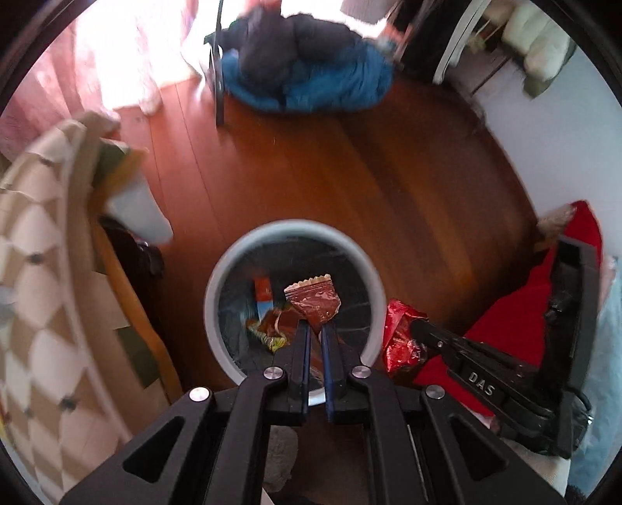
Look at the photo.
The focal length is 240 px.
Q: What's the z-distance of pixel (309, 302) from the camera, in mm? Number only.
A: 129
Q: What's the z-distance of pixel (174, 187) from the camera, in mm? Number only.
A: 551
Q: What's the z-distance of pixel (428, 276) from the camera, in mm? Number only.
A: 693
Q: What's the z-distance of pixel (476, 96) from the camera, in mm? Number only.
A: 935
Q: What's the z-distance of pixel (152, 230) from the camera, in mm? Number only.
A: 446
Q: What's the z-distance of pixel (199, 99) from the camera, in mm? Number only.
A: 628
